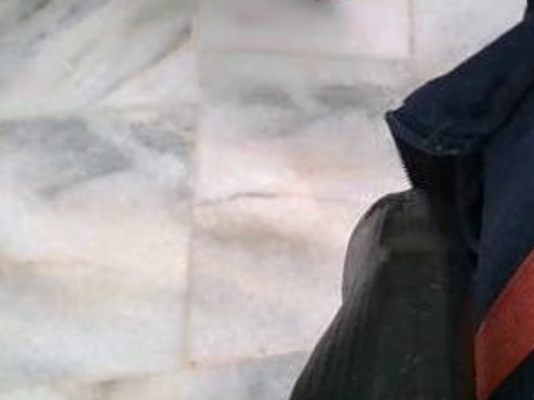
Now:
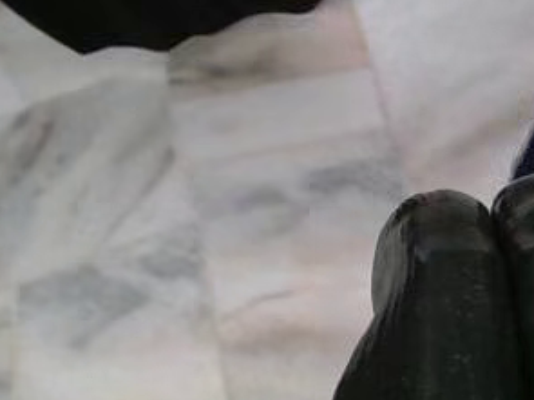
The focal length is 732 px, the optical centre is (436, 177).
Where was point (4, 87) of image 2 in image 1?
out of view
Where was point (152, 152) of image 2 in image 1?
[169, 25]
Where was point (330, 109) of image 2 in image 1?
[357, 27]
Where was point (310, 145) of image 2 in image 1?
[329, 57]
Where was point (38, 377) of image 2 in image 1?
[2, 214]
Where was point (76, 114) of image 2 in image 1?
out of view
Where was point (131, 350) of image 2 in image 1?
[101, 211]
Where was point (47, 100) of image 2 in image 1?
out of view
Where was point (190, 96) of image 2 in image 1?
out of view
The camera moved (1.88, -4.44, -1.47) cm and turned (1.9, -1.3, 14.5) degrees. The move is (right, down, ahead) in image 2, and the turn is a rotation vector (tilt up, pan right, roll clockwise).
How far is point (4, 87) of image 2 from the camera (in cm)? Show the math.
Match in image 1: out of view, so can't triangulate
Depth by eye ≈ 110.2 cm
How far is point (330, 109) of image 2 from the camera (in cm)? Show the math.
Match in image 1: (357, 27)
Lens distortion: small
Corrected for the turn = (357, 27) rotated by (-1.9, 1.3, -14.5) degrees = (342, 74)
Disparity in y = 74 − 109 = -35 px
Pixels from centre = 74 − 177 = -103 px
Depth = (focal length × move down − pixels from centre × move ahead) / disparity = (732 × (-4.44) − (-103) × (-1.47)) / (-35) = (-3250.08 − 151.41) / (-35) = -3401.49 / (-35) = 97.2 cm
